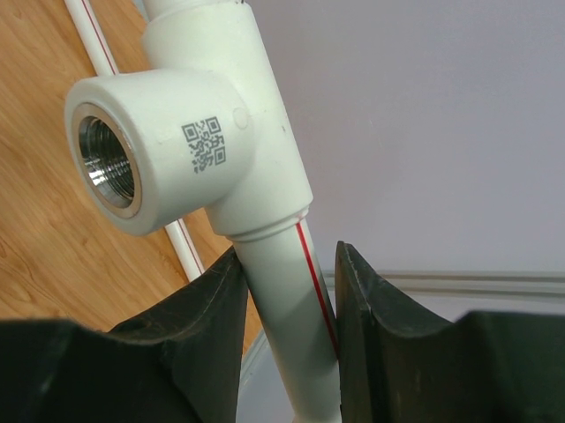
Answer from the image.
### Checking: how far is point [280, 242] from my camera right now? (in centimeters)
11.5 cm

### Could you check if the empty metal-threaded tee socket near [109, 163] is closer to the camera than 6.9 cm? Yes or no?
no

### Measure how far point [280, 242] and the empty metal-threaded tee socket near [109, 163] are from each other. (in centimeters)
5.2 cm

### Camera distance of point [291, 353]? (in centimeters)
12.7 cm

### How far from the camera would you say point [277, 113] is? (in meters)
0.110 m

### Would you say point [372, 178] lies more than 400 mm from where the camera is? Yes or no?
yes

